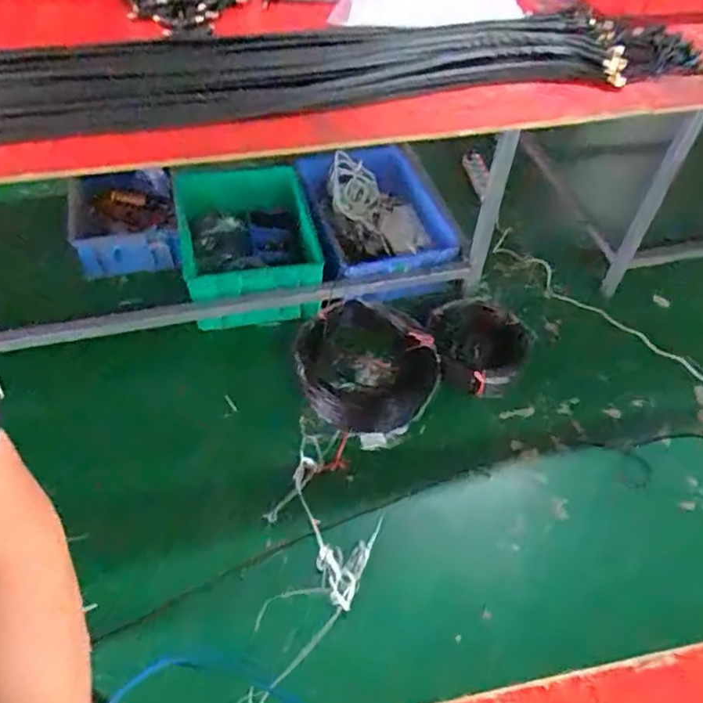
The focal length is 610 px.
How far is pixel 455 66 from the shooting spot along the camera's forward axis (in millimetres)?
1434

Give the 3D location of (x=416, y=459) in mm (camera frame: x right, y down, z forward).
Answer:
(180, 300, 1689)

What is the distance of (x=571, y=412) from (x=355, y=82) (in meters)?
1.057

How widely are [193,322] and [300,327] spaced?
1.069 feet

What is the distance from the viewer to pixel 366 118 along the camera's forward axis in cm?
138.7

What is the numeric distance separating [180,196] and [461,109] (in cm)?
116.0

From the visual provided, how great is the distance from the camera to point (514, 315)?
195.0cm

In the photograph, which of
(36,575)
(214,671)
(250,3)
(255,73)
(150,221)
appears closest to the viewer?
(36,575)

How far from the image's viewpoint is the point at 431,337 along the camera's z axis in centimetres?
183.0

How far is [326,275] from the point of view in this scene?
1907mm

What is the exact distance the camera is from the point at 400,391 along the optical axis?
5.954 ft

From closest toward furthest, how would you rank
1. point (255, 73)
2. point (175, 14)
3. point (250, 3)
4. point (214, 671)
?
point (214, 671)
point (255, 73)
point (175, 14)
point (250, 3)

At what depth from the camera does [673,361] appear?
1.853 metres

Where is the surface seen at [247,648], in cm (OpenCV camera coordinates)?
(-23.0, 66.0, 135.0)

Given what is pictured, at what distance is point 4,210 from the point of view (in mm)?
2029

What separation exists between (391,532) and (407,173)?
4.112 ft

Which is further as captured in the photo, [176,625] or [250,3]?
[250,3]

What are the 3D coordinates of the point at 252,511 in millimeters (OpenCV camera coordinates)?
(-257, 418, 1593)

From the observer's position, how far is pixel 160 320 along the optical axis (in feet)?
6.217

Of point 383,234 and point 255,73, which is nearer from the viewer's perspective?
point 255,73

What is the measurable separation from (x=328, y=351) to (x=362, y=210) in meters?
0.580

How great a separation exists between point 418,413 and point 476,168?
1.228m

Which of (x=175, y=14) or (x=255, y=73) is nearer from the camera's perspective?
(x=255, y=73)
